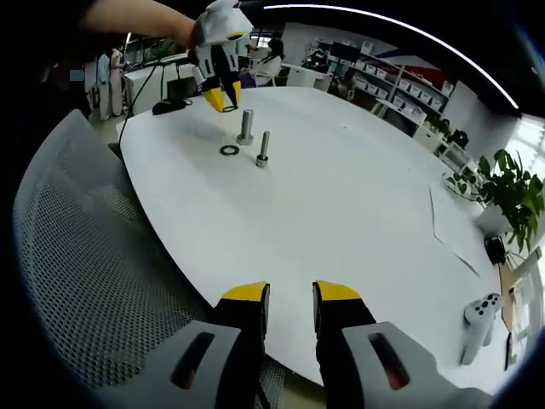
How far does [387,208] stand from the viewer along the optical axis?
0.966ft

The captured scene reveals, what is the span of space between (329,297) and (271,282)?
10.2cm

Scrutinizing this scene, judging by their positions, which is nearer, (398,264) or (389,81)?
(398,264)

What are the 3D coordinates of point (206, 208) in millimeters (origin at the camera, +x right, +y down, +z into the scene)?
(-100, 7, 216)

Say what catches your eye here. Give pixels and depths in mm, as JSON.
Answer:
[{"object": "loose washer", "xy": [229, 151], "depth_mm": 310}]

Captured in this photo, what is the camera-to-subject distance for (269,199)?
0.248 metres

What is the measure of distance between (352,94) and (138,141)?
4949 mm

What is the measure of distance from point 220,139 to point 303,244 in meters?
0.267

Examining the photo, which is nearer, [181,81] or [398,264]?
[398,264]

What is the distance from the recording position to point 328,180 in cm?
31.0

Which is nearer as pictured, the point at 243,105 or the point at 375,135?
the point at 243,105

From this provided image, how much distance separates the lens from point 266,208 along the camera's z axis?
236 mm

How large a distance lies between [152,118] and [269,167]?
0.407 metres

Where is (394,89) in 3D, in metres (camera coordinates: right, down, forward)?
(2.912, -3.006, 3.367)

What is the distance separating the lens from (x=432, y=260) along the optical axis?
0.228m

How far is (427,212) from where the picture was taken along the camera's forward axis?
0.324m

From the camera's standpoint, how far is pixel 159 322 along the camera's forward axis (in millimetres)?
109

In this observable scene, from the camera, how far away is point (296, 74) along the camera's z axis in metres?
2.823
